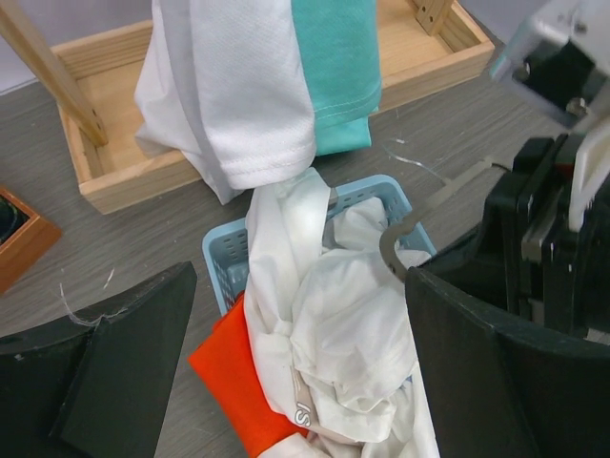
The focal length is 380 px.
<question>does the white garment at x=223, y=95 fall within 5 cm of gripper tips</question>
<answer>nope</answer>
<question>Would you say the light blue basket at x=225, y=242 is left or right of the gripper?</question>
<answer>left</answer>
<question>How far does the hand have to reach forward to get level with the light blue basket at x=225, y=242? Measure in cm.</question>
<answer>14.8 cm</answer>
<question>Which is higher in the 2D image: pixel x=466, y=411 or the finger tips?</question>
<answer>the finger tips</answer>
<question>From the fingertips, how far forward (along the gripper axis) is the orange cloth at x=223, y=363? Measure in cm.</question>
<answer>2.3 cm</answer>
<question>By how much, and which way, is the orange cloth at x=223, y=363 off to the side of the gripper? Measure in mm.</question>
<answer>61 mm left</answer>
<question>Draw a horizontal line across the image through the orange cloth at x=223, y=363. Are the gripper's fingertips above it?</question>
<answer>yep</answer>
